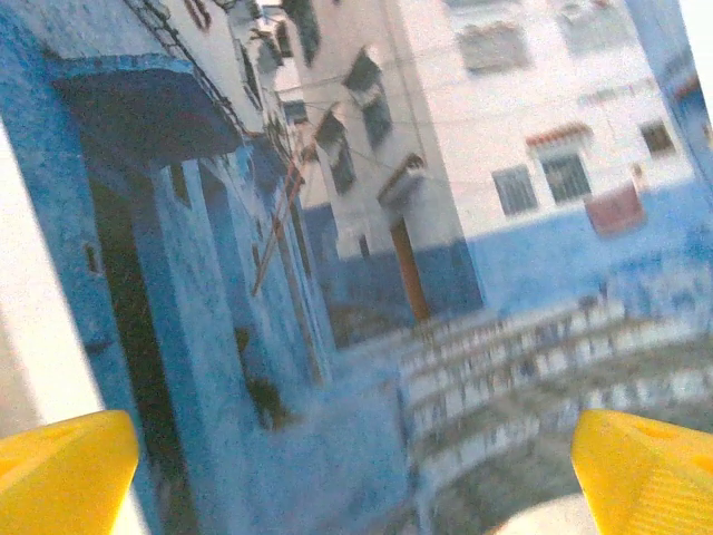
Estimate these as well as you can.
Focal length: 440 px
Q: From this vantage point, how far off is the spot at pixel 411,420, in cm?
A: 18.4 cm
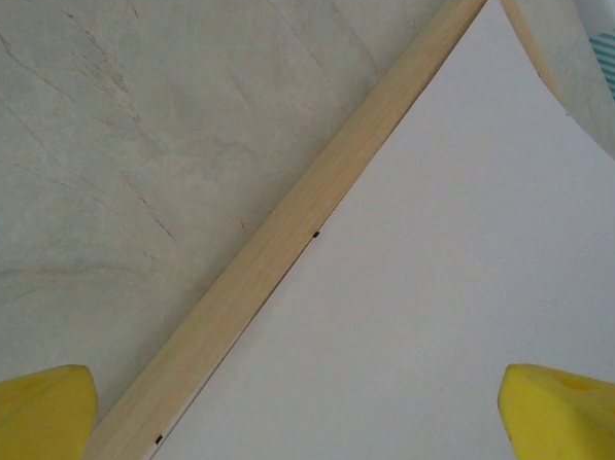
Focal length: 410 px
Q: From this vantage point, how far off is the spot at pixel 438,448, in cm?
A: 27.6 cm
